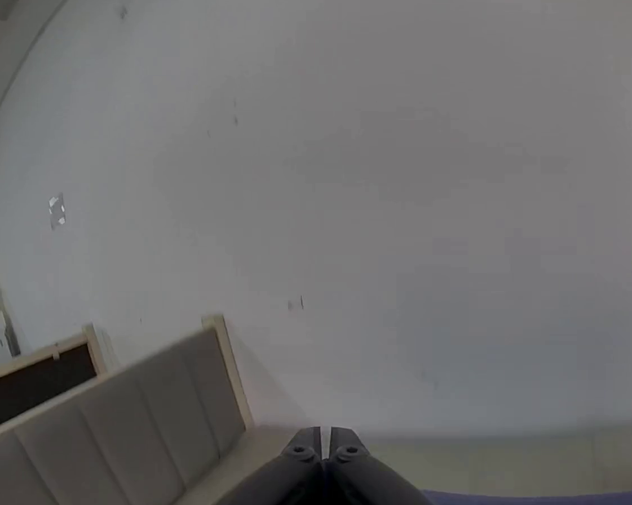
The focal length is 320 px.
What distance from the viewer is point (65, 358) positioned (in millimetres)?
1097

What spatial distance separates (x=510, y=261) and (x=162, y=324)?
1105mm

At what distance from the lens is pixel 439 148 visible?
0.65 meters

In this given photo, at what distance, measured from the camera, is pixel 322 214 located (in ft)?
2.55

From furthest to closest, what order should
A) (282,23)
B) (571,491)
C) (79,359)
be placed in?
1. (79,359)
2. (282,23)
3. (571,491)

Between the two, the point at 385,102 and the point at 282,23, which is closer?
the point at 385,102

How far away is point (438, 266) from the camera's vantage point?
679 millimetres

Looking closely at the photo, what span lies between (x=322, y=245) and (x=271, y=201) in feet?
0.59

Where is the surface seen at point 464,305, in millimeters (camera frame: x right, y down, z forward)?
(336, 113, 663)

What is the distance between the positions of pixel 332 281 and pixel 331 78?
0.51 metres

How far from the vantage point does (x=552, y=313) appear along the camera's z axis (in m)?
0.58

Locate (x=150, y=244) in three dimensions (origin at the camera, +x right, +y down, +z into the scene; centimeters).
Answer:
(-58.3, -4.0, 103.6)

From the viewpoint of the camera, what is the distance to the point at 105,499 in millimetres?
435

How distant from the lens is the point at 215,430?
0.78 meters

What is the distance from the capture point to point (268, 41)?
2.546ft

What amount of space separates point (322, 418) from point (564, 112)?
39.84 inches

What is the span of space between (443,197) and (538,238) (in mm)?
229

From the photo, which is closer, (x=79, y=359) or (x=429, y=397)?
(x=429, y=397)

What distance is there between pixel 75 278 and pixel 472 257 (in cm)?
170.5

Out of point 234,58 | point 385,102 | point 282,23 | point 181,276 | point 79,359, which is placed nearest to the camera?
point 385,102

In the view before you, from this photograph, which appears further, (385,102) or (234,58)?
(234,58)

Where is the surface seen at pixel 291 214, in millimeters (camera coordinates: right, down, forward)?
(-61, -96, 808)

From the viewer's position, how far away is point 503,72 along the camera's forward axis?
562 mm
